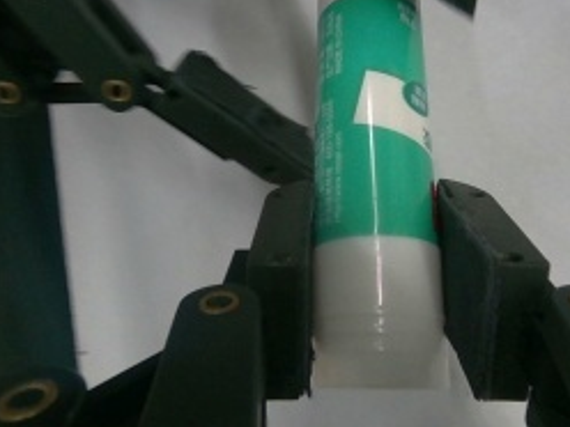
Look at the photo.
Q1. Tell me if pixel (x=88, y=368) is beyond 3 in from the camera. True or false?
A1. True.

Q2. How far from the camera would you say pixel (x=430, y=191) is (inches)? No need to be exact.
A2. ~3 in.

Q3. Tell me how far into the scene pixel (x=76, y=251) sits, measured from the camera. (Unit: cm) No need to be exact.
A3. ~17 cm.

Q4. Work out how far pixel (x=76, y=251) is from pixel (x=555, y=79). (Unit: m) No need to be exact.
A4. ~0.16 m.

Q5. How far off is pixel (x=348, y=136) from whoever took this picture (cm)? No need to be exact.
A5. ~8 cm.

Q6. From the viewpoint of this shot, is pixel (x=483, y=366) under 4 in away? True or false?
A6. True.

